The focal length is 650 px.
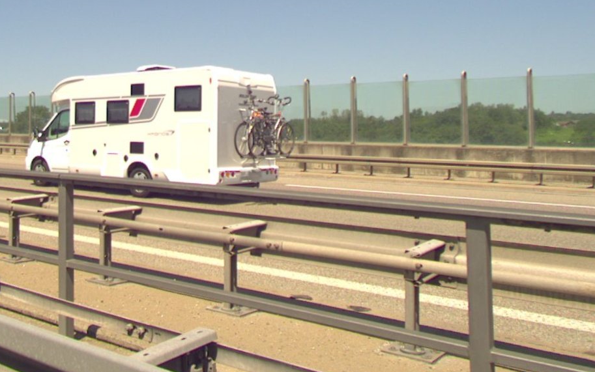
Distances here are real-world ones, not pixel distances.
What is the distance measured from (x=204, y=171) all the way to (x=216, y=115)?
114 centimetres

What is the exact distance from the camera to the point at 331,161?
11.7 metres

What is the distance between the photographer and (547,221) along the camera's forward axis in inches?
491

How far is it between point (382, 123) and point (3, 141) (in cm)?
3106

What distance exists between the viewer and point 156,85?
540 inches

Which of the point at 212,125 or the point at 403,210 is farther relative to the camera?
the point at 403,210

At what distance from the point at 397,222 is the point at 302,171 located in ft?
5.89

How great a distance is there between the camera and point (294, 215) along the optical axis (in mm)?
12363

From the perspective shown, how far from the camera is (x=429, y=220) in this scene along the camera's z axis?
1210cm

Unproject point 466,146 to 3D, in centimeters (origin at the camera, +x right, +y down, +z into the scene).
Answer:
(552, -136, 2348)

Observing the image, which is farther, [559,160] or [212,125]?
[559,160]

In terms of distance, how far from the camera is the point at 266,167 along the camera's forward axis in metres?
12.4

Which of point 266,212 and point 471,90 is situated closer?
point 266,212

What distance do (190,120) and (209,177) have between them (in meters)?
1.25

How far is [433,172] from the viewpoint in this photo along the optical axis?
24.0 meters

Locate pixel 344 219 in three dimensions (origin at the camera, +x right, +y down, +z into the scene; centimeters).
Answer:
(76, 54, 1193)

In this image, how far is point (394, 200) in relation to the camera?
16.0 metres

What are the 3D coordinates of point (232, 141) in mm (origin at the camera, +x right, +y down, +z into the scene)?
(-1284, -836, 12806)

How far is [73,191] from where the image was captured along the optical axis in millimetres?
15693

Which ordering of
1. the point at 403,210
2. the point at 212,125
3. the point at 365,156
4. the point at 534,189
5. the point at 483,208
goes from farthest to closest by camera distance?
the point at 534,189 → the point at 483,208 → the point at 403,210 → the point at 212,125 → the point at 365,156

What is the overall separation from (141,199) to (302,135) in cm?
435

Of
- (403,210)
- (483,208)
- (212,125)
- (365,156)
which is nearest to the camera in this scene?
(365,156)

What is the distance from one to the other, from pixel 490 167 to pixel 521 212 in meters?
7.96
